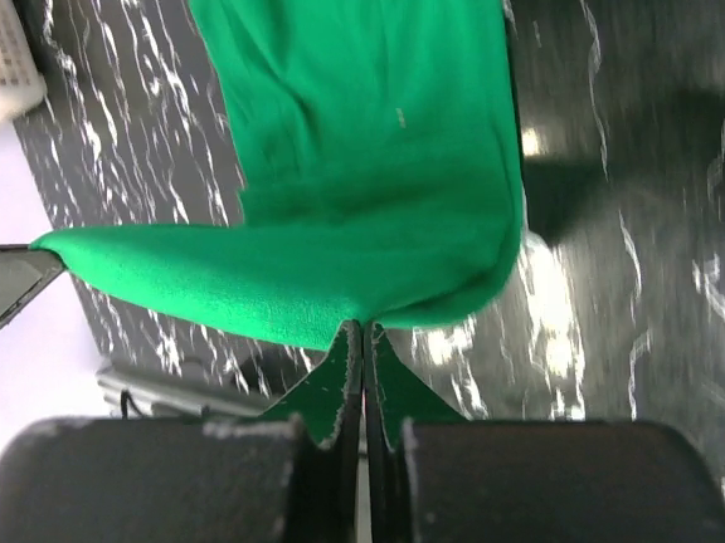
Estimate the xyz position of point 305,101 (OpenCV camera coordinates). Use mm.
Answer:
(-37, -111, 319)

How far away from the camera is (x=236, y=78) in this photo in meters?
0.35

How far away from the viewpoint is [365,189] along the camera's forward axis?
0.30 metres

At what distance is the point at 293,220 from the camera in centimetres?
34.6

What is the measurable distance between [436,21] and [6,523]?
26.9 centimetres

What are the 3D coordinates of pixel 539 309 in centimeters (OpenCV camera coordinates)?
(9.8, 2.1, 27.1)

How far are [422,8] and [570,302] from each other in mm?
171

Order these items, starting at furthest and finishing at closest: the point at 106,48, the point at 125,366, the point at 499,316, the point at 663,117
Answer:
the point at 125,366, the point at 106,48, the point at 499,316, the point at 663,117

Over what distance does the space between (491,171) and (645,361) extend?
0.402 ft

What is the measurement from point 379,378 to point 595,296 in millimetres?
189

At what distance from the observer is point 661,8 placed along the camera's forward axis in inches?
7.60

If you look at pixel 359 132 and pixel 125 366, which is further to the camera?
pixel 125 366

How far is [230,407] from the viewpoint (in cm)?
54.5

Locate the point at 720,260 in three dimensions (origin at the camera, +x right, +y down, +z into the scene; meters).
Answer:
(0.154, -0.005, 0.208)

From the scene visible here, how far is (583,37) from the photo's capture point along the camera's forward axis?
21.4 cm

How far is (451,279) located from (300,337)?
0.283 ft

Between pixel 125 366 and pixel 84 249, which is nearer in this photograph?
pixel 84 249

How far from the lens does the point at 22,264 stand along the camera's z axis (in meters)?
0.27

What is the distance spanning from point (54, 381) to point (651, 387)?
0.84 metres

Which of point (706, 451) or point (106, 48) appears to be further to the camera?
point (106, 48)

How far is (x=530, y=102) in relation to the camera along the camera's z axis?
9.34 inches

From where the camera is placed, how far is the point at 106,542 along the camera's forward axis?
3.0 centimetres

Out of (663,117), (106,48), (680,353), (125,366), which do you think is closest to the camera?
(663,117)
